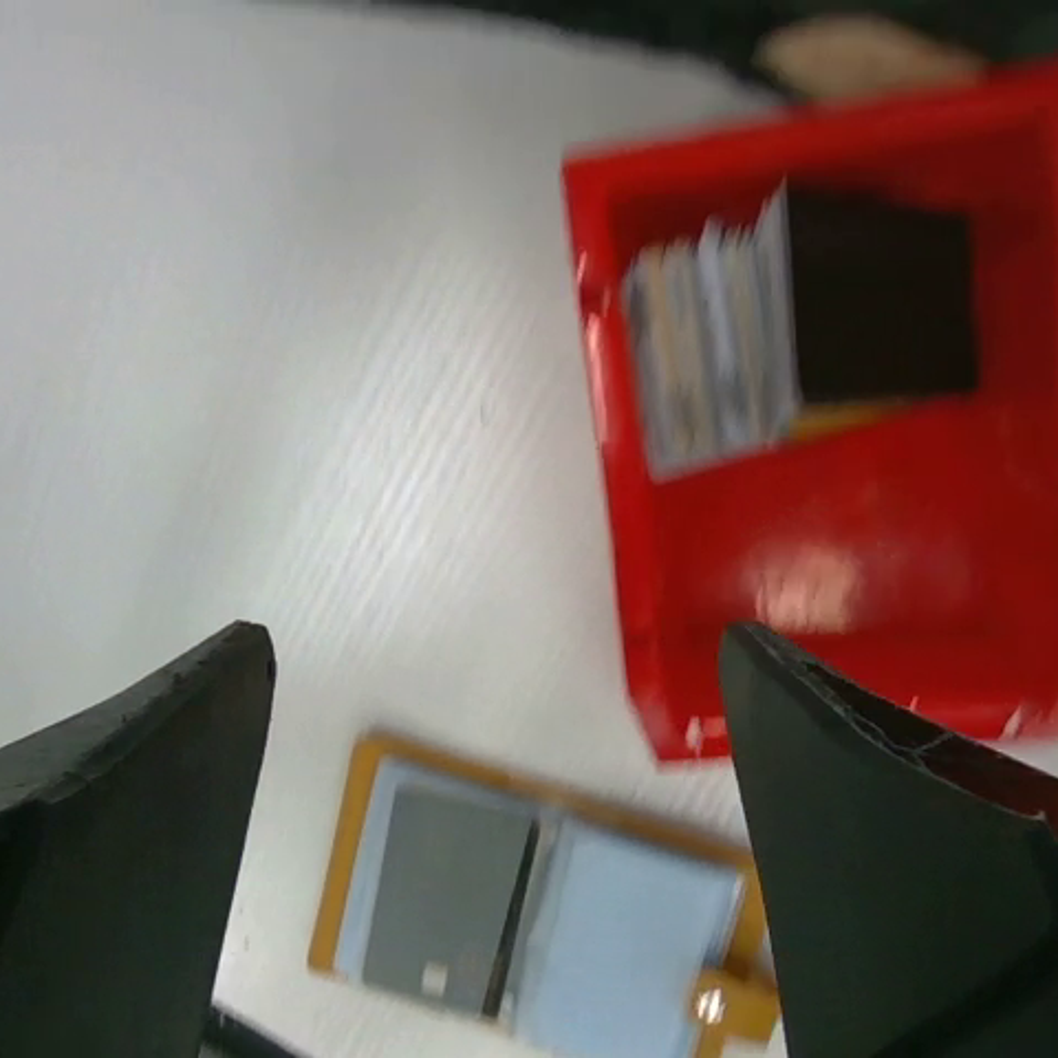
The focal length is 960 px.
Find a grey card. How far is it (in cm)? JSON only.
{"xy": [457, 849], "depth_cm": 34.8}
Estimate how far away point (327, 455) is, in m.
0.34
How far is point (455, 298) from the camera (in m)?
0.32
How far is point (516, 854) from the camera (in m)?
0.34
